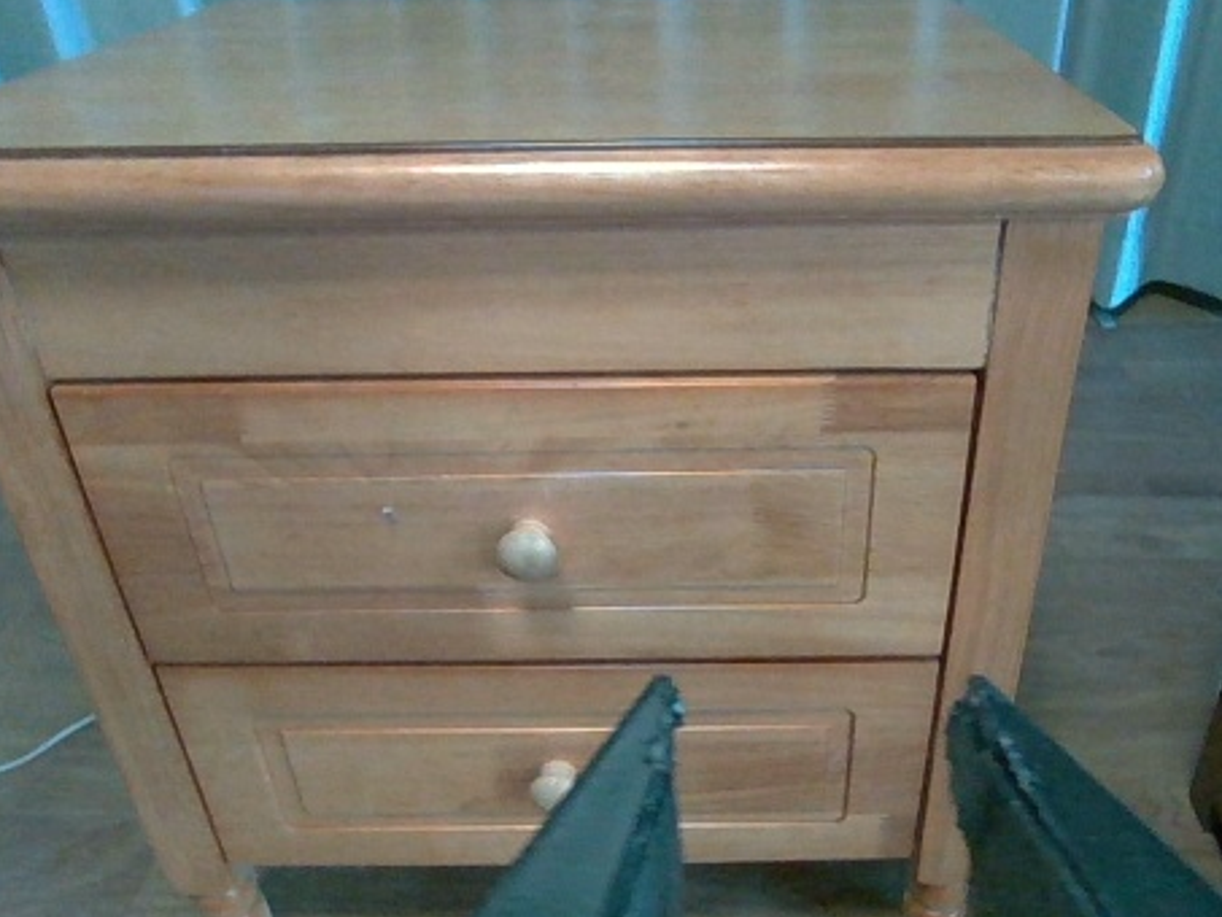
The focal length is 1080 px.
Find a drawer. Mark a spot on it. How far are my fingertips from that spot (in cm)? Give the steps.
Where the fingertips would meet: at (792, 702), depth: about 10.0 cm
Drawer: at (325, 764), depth: about 54.5 cm
Ahead = object depth - fingertip depth = 54.5 - 10.0 = 44.5 cm
Right of the fingertips: about -20.3 cm
Down from the fingertips: about 13.2 cm
Distance = sqrt(ahead^2 + right^2 + down^2) = sqrt(44.5^2 + (-20.3)^2 + 13.2^2) = 50.7 cm
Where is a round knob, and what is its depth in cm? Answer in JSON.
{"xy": [530, 556], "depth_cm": 46.1}
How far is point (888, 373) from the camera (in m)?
0.435
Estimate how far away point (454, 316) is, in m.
0.414
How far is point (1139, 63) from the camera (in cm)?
139.5
